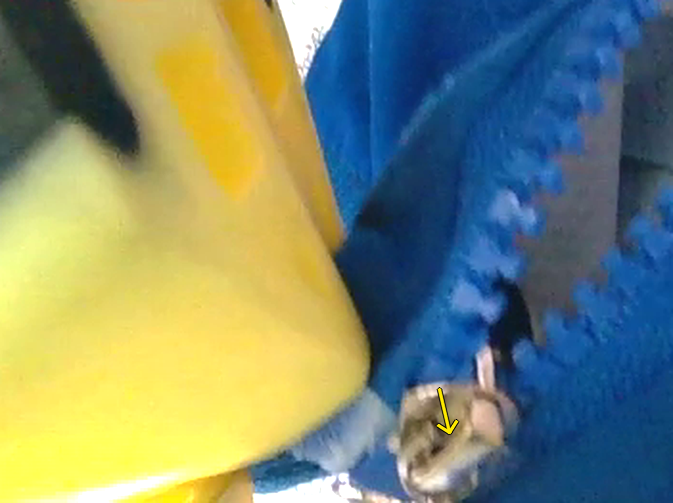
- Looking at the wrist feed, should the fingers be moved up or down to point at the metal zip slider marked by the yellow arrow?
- up
